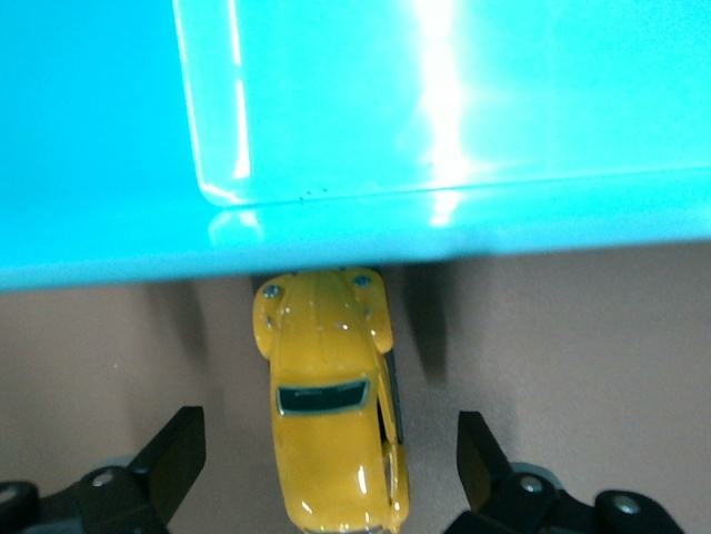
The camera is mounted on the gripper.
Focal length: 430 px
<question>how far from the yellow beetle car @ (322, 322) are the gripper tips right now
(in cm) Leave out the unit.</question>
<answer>5.2</answer>
